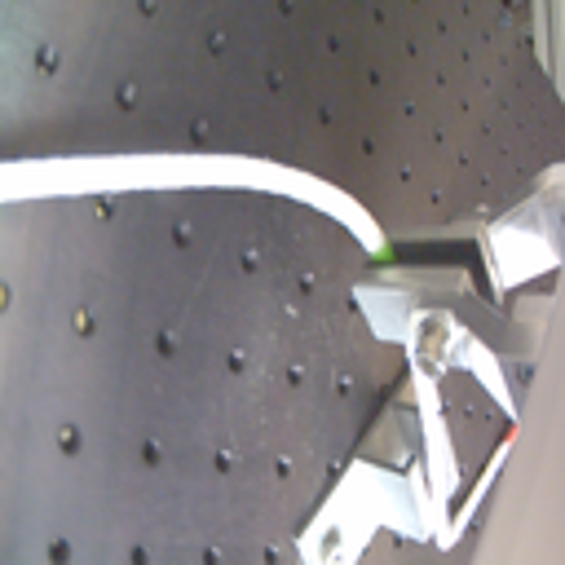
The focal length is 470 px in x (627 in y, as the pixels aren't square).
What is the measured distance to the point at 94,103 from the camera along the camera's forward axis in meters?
0.120

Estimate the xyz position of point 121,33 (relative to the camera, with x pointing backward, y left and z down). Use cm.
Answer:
(-12.4, 4.6, -5.5)

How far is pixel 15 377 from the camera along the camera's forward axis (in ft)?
0.348

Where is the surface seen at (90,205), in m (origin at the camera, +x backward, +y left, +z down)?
(-0.119, 0.051, -0.016)

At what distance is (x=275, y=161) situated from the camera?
157 mm

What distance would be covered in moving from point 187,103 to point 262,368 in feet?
0.221

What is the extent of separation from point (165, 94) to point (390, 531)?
160mm

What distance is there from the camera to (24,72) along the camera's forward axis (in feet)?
0.353

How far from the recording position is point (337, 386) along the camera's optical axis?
6.84 inches

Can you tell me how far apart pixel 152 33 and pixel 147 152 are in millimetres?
28

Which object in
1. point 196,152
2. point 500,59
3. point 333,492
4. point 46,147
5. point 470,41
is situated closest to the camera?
point 46,147

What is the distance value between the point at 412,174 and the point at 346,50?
5.2cm

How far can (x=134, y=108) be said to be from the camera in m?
0.127

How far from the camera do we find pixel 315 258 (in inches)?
6.58

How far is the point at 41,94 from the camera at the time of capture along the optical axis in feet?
0.363

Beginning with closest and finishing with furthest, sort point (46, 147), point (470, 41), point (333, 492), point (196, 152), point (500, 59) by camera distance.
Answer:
point (46, 147), point (196, 152), point (333, 492), point (470, 41), point (500, 59)

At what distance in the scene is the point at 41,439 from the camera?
11.0 cm

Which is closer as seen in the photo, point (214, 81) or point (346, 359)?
point (214, 81)

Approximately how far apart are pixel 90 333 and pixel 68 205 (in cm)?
2.6

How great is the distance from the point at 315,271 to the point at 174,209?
2.20 inches

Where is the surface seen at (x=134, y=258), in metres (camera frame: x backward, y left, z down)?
(-0.127, 0.040, -0.006)

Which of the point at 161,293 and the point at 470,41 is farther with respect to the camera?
the point at 470,41
